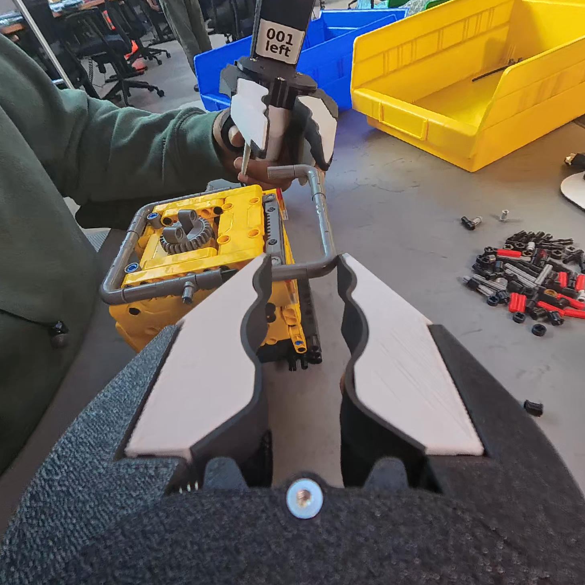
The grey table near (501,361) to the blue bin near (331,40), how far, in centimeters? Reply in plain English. Looks like 46.1cm.
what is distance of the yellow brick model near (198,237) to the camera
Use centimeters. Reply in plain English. 17.9cm from the camera.
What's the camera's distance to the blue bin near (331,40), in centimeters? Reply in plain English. Depth: 43.7cm.
